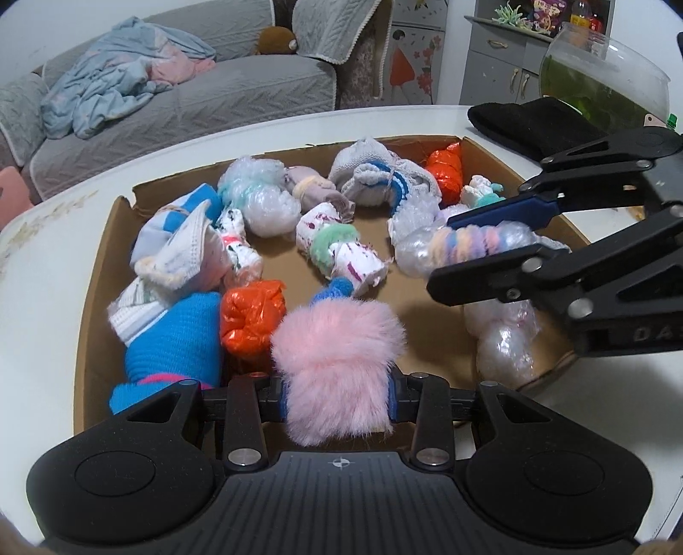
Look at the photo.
* **the spot at x=534, y=53 range from camera:** 85 centimeters
* **closer one (the spot at x=406, y=437, the spot at x=297, y=24):** the spot at x=406, y=437
* **range to the spot at x=263, y=27:** 111 centimeters
* **the spot at x=82, y=238 to the spot at x=214, y=336 straight line:** 25 centimeters
* **distance camera to the spot at x=581, y=204:** 12 centimeters
* **the spot at x=297, y=24 distance from the spot at x=263, y=27:** 22 centimeters
* **the spot at x=82, y=238 depth value:** 25 centimeters
